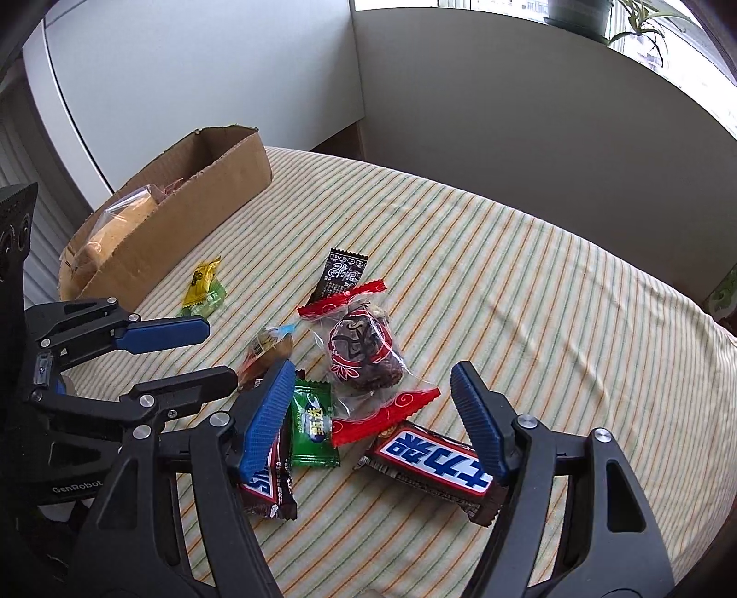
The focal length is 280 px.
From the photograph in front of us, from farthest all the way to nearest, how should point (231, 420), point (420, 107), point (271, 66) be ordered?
point (420, 107)
point (271, 66)
point (231, 420)

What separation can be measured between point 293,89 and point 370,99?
0.795ft

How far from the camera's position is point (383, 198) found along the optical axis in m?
0.237

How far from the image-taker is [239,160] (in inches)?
8.82

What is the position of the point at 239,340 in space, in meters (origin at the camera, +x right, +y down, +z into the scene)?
(-0.086, 0.033, 0.172)

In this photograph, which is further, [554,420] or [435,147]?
[435,147]

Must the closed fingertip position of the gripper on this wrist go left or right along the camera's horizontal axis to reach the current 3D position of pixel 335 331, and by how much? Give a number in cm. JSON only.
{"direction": "left", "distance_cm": 1.9}

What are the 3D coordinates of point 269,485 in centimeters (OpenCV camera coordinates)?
(-5.0, 9.6, 10.9)

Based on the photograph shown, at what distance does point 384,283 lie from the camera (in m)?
0.187

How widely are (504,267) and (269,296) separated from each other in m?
0.167

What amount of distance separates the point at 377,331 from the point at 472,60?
0.594 m

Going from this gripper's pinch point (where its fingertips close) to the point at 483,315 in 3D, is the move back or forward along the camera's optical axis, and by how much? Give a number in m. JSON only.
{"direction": "forward", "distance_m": 0.036}

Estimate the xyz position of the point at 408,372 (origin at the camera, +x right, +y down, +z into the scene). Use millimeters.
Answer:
(20, 43, 144)

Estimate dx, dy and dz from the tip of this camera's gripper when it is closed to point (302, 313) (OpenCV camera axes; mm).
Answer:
(-42, -22, 39)

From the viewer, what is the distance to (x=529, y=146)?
18.96 inches

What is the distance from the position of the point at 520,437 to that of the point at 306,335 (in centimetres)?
13.5

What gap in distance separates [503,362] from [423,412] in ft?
0.179

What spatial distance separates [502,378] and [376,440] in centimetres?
7.8

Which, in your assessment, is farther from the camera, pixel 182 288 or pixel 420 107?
pixel 420 107

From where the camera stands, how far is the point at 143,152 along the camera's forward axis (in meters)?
0.283

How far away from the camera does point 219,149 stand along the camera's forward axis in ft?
0.990

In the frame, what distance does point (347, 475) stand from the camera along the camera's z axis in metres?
0.121

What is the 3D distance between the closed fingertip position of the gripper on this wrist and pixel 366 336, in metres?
0.017

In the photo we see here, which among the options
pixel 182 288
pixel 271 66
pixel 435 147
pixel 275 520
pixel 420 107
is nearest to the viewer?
pixel 275 520

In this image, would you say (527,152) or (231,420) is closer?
(231,420)

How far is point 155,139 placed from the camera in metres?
0.289

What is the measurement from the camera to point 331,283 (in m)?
0.180
